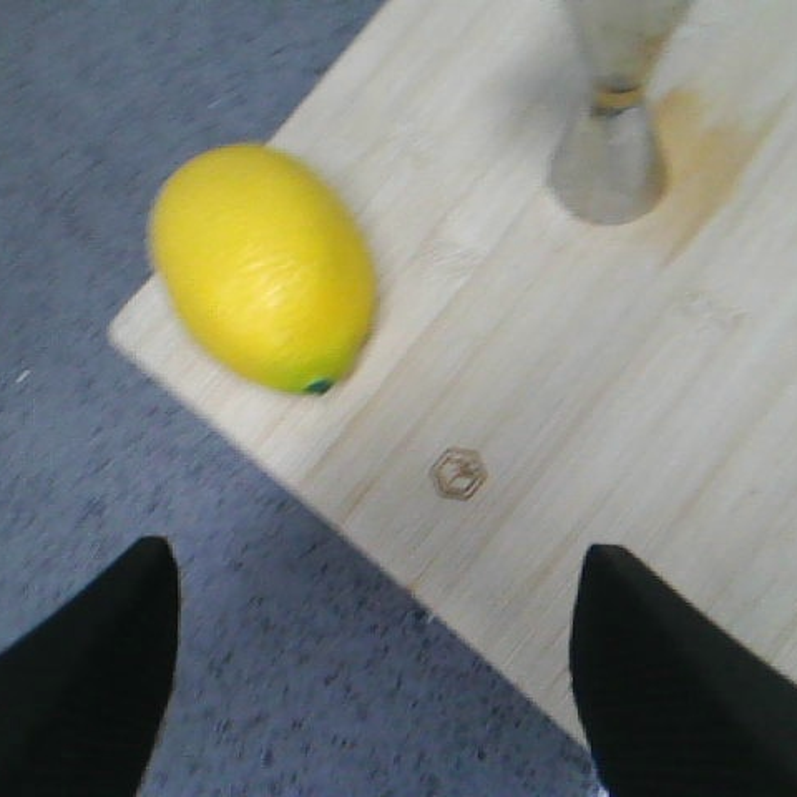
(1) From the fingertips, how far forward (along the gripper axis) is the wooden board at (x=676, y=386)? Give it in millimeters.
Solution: About 146 millimeters.
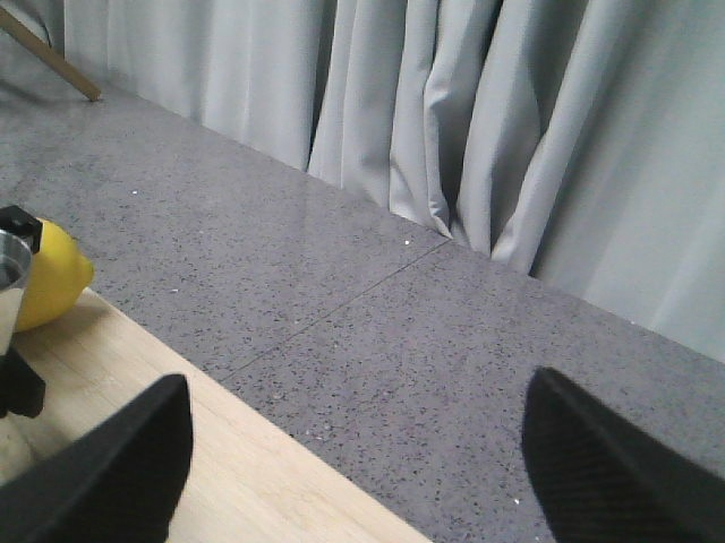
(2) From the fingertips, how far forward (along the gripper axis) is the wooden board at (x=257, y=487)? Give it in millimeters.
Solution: About 107 millimeters.
